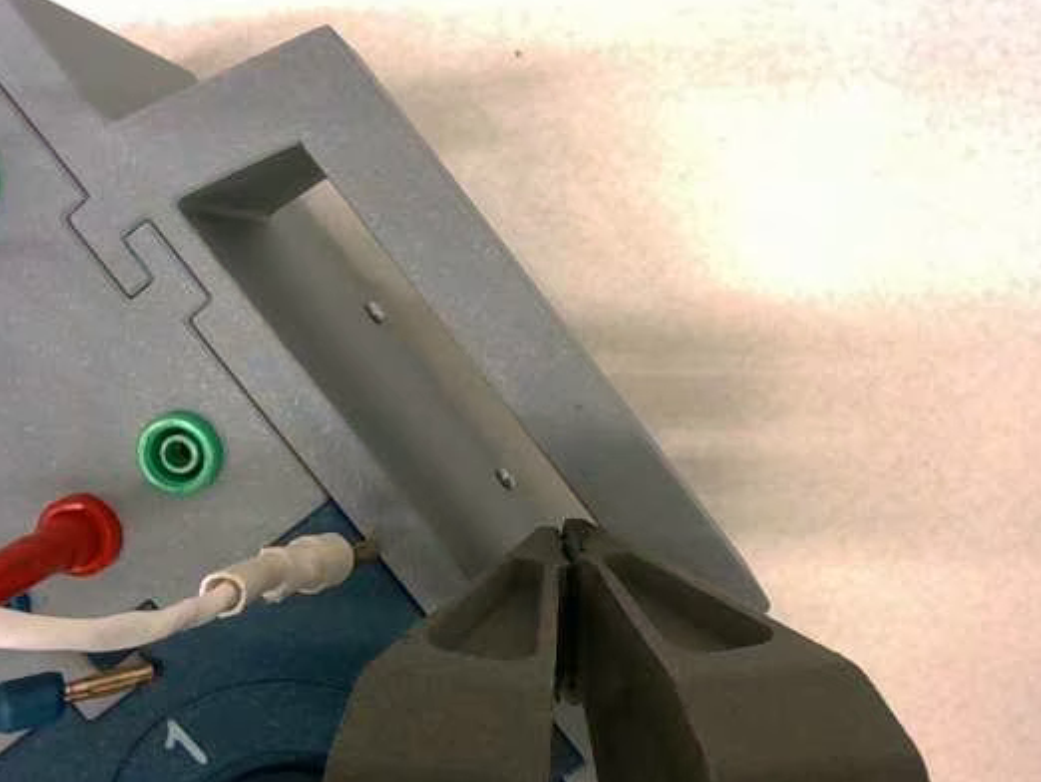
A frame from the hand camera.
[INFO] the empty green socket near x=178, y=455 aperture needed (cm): 1.4
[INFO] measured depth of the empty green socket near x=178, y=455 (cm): 13.9
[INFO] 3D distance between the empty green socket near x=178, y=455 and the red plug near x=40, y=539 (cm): 2.4
